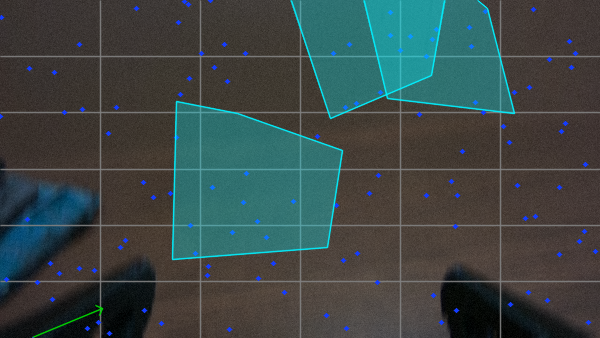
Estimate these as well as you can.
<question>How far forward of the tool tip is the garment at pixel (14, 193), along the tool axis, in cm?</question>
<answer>21.0</answer>
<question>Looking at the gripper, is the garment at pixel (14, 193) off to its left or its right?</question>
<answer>left</answer>
